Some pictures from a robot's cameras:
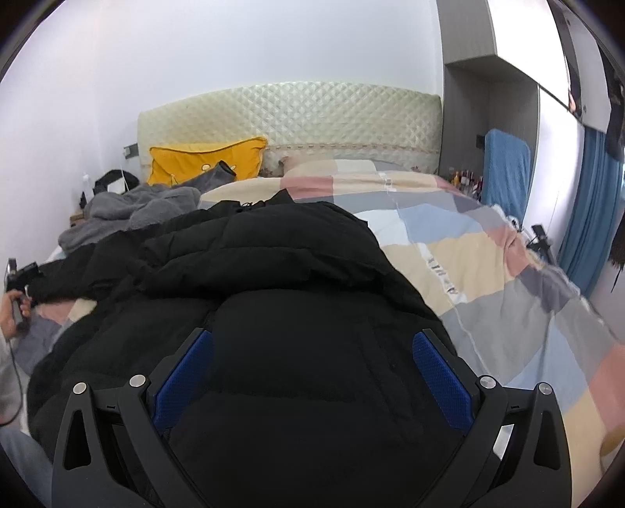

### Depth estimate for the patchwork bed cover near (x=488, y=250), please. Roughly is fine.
0.47 m

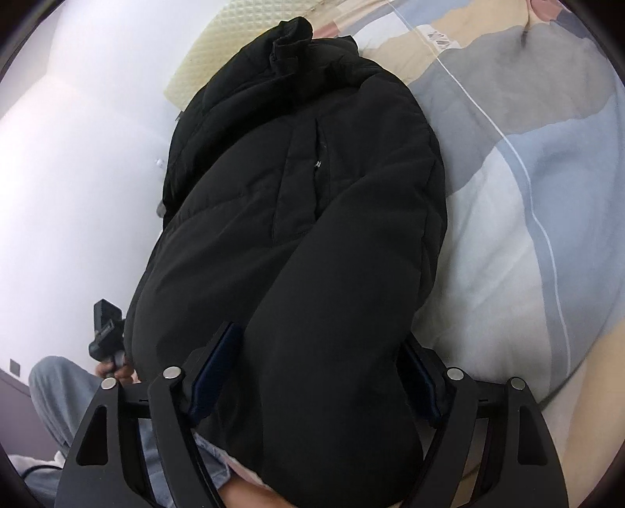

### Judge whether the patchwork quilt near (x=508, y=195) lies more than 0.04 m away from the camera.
Yes

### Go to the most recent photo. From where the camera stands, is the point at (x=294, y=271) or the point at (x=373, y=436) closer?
The point at (x=373, y=436)

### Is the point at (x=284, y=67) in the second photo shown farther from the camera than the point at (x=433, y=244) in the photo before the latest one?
No

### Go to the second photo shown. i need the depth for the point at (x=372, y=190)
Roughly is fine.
0.11 m

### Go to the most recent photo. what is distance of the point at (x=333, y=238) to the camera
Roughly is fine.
0.10 m

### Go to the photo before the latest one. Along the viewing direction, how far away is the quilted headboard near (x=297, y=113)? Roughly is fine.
1.04 m

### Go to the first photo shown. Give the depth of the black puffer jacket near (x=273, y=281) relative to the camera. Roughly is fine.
0.30 m

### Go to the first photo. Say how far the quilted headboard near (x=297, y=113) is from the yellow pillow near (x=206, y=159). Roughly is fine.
0.50 m

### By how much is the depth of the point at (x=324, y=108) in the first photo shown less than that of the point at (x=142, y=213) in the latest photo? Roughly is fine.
0.32 m

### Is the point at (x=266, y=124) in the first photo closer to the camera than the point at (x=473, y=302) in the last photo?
No

